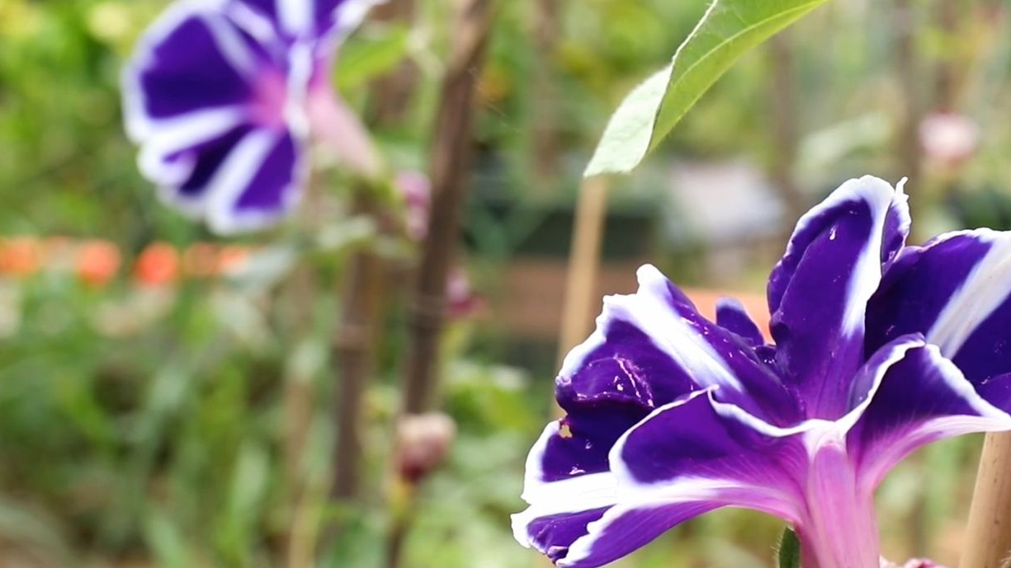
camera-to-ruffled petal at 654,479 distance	24 centimeters
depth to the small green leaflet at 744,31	27 centimeters
